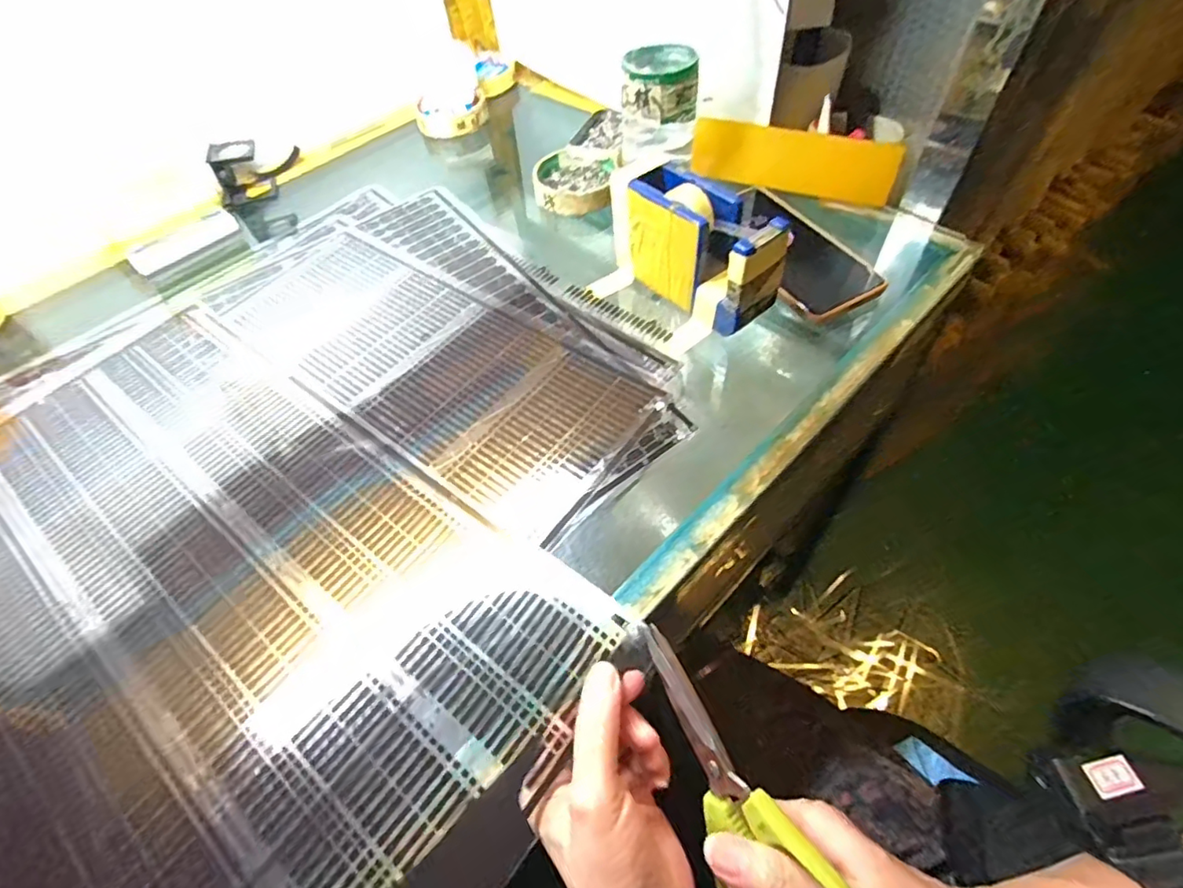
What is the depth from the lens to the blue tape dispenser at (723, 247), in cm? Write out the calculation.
Opposite edges: (720, 183), (720, 334)
Actual size parallel to the image plane ≈ 11.4 cm
Apparent size = 334 - 183 = 151 px
Focal length ≈ 560 px
Distance from the camera = focal length · actual size / apparent size = 560 · 11.4 / 151 = 42.3 cm
